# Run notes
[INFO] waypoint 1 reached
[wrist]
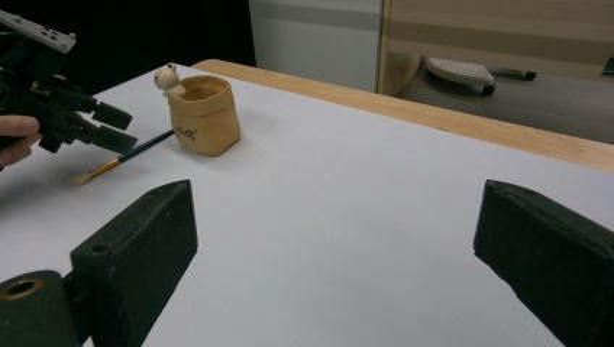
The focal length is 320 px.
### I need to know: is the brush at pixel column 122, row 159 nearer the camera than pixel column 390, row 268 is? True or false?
False

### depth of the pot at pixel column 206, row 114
About 354mm

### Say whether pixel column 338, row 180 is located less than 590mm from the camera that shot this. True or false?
True

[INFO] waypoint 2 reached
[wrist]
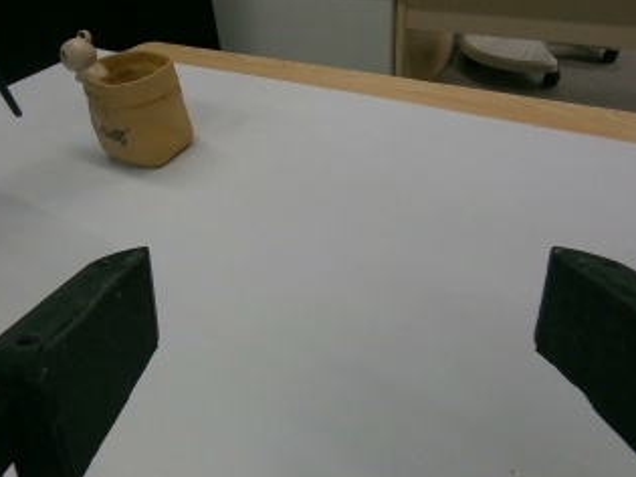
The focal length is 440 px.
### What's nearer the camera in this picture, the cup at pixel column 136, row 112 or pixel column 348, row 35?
The cup at pixel column 136, row 112

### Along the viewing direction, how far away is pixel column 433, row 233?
About 286mm

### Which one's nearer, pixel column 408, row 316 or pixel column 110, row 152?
Pixel column 408, row 316

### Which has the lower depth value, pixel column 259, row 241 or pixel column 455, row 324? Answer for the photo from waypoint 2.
Pixel column 455, row 324

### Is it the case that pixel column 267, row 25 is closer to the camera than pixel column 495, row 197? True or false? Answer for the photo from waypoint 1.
False

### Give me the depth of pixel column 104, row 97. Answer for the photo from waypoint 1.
About 557mm

